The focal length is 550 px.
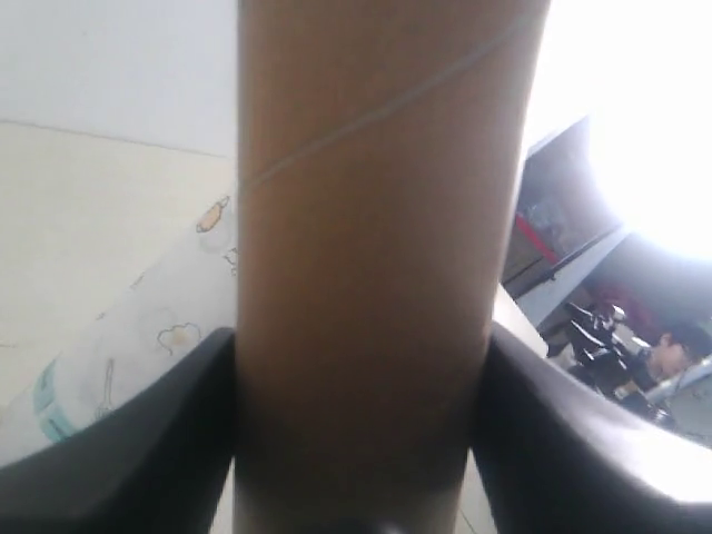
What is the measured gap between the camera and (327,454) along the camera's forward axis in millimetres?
67

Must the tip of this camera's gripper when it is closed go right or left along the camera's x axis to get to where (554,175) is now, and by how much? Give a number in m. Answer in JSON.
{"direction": "right", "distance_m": 1.099}

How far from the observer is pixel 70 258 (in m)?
0.49

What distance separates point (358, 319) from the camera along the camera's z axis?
0.295 ft

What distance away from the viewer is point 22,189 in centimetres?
49.7

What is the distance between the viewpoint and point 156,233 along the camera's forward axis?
604 millimetres

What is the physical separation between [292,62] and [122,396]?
0.884 feet

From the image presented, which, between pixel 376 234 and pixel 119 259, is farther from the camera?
pixel 119 259

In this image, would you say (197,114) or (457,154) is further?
(197,114)

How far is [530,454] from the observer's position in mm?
88

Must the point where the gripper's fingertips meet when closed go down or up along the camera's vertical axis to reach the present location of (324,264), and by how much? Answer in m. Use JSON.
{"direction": "up", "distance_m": 0.028}

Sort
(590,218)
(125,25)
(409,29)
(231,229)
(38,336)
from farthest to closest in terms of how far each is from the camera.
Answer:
(590,218) > (125,25) > (38,336) > (231,229) > (409,29)

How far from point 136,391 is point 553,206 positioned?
301.0 centimetres

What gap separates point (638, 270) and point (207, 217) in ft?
10.24

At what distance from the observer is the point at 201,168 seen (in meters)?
0.77

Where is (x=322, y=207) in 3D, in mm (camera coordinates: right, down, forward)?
(-5, -5, 85)

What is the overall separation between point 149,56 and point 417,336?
0.56 meters

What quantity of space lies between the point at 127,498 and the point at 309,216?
0.04 metres

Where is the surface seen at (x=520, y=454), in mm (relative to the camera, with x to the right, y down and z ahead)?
(27, 35, 91)

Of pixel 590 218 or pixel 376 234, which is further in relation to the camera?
pixel 590 218

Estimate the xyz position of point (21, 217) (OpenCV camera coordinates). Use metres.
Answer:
(-0.286, -0.021, 0.476)

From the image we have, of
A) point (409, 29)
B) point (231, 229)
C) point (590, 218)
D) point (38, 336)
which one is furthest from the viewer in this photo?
point (590, 218)

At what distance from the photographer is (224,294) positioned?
0.887 ft

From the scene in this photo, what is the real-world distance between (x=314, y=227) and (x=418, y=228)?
0.054ft

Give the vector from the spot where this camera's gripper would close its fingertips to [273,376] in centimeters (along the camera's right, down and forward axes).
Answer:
(-1.6, -0.8, -2.2)

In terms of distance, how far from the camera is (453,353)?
0.319ft

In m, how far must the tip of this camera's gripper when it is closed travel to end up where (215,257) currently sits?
0.17
